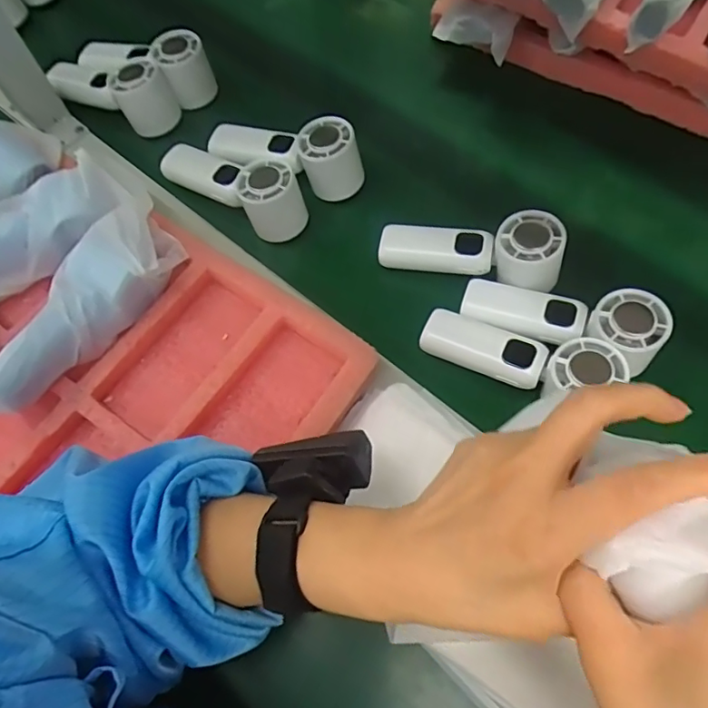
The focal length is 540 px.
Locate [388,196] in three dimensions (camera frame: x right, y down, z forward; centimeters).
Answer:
(3.5, -16.0, 54.4)

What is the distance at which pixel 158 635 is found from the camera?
0.280m

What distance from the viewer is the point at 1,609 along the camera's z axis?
0.692 ft

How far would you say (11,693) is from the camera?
19.0 cm

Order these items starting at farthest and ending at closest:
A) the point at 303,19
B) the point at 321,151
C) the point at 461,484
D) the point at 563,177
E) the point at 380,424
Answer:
the point at 303,19
the point at 563,177
the point at 321,151
the point at 380,424
the point at 461,484

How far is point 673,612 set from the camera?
21.4 cm

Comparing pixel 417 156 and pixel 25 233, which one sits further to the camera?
pixel 417 156

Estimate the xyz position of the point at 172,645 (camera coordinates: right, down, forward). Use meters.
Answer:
(-0.096, 0.154, 0.283)

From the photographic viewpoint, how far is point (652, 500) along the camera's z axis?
0.641 ft

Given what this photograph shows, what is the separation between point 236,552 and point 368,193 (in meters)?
0.367

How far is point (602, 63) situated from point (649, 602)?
532 mm

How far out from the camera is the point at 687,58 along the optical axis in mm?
468

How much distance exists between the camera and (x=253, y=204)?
46.9 cm

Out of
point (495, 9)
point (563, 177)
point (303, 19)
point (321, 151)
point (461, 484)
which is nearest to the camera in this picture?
point (461, 484)

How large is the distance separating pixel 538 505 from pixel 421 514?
0.200ft

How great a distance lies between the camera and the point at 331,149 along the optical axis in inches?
19.08

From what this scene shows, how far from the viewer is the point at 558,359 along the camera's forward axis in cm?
39.9

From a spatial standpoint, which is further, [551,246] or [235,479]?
[551,246]

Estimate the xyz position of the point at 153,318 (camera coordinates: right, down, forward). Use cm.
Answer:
(-16.5, -3.0, 44.3)

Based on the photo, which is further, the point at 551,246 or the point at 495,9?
the point at 495,9

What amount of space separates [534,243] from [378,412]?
18.8cm

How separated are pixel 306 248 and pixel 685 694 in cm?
43.8

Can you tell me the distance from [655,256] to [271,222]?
1.465 ft
